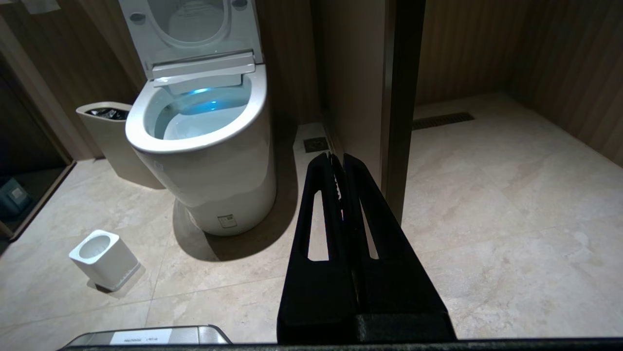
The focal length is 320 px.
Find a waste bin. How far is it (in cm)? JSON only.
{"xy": [102, 127], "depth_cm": 111.0}
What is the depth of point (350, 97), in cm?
83.3
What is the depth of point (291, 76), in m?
1.345
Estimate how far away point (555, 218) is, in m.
0.908
